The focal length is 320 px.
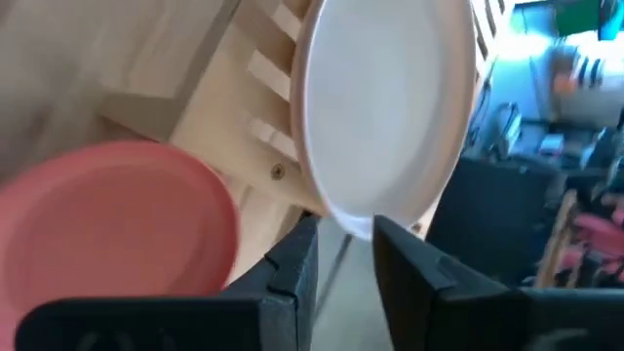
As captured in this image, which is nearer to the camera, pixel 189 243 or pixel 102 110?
pixel 102 110

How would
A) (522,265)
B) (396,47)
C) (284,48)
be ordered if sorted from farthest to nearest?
(522,265)
(396,47)
(284,48)

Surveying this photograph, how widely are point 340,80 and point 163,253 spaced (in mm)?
233

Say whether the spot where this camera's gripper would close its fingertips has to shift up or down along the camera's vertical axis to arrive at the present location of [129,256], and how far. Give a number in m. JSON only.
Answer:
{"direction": "down", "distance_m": 0.052}

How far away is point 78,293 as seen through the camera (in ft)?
0.825

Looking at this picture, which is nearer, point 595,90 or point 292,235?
point 292,235

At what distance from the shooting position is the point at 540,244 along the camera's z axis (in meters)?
2.177

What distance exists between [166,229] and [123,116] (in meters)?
0.133

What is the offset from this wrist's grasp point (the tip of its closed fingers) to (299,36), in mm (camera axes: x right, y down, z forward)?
(-18, -79, 29)

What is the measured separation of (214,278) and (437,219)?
2.550m

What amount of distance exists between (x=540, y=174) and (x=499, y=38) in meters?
2.528

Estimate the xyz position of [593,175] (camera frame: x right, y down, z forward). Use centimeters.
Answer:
(231.4, 0.2, 262.6)

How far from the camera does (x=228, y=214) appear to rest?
314 millimetres

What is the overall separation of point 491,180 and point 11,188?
281.4cm

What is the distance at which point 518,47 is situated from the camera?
3142mm

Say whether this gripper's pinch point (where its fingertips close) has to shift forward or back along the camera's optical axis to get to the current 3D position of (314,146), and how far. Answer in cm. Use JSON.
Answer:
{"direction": "forward", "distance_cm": 6.3}

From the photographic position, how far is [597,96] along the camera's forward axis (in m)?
3.184

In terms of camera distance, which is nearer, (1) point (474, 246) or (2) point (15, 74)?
(2) point (15, 74)

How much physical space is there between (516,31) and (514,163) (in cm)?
131.0

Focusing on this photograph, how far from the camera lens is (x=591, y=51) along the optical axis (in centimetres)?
330.7

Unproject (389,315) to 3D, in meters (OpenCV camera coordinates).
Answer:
(0.020, 0.039, 0.088)

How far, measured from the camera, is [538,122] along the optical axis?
3.466 m

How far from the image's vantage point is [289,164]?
0.169 m

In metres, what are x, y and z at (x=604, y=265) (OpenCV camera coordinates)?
(2.130, 0.669, 2.329)

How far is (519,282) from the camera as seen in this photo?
2.148 metres

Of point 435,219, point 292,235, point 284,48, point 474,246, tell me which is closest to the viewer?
point 292,235

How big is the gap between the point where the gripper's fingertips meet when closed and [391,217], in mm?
124
